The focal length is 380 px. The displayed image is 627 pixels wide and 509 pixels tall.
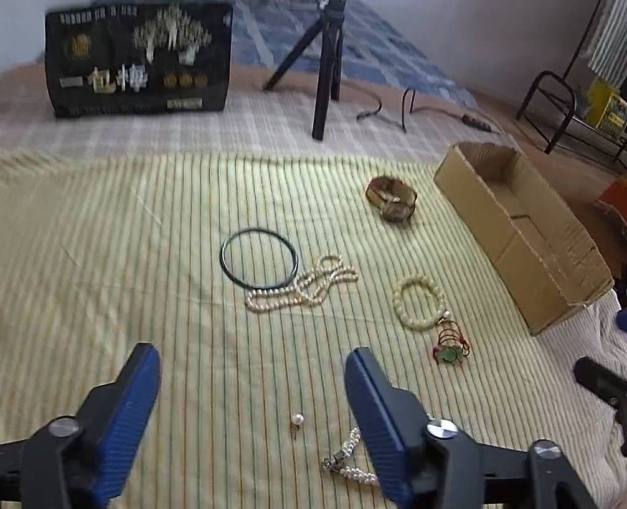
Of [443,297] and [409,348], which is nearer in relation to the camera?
[409,348]

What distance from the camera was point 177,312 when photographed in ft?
0.916

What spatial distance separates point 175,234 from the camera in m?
0.325

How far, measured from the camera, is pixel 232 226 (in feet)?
1.157

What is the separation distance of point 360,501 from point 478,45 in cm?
220.5

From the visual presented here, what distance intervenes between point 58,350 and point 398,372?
267 mm

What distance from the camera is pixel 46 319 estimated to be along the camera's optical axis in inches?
9.28

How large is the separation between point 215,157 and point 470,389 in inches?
13.85

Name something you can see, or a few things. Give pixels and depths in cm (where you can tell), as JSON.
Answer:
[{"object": "black printed bag", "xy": [139, 59], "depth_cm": 38.6}, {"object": "tripod", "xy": [326, 68], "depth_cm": 46.6}, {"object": "pearl necklace", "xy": [304, 287]}, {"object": "dark bangle", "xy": [259, 259]}, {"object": "white pearl strand", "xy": [351, 463]}, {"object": "yellow striped cloth", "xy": [61, 330], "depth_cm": 23.7}]

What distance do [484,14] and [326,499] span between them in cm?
218.4

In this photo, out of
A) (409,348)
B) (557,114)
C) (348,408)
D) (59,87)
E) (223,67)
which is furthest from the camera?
(557,114)

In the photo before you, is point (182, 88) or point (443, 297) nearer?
point (443, 297)

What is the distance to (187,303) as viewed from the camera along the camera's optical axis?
0.942ft

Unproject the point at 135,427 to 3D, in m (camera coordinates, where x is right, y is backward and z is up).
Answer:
(-0.042, -0.080, -0.043)

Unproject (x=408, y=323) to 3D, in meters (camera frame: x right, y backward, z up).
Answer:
(0.086, -0.336, -0.061)

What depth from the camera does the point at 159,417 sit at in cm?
22.5

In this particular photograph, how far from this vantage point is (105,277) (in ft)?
0.902

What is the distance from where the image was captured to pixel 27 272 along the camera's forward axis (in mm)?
250
